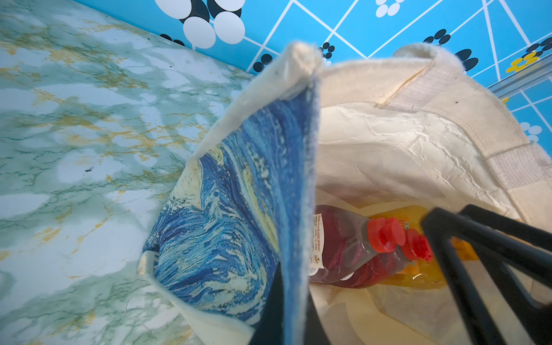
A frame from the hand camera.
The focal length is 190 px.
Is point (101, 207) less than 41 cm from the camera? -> yes
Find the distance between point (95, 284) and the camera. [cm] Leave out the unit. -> 20.4
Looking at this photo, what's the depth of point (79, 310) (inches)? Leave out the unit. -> 7.6
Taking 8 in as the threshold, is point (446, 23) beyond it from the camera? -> yes
